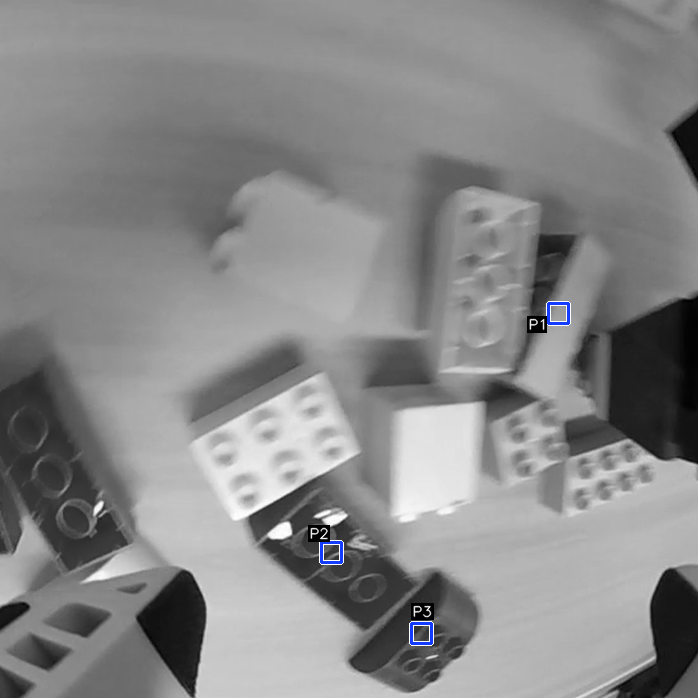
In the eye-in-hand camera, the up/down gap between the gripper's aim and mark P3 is 4 inches down.
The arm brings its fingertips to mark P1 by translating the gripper 2 inches right, 0 inches up and 5 inches forward.
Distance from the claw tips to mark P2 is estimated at 4 inches.
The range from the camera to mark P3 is 8 inches.
